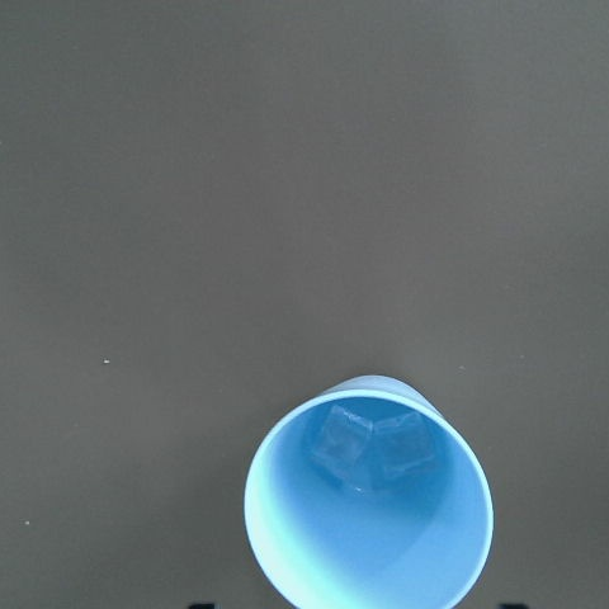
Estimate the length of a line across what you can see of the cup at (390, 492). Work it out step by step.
True span ≈ 7.7 cm
Edges: (245, 492), (490, 492)
Span in pixels = 490 − 245 = 245 px
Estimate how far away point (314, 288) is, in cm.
26.5
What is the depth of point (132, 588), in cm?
28.9
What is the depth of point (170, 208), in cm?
27.4
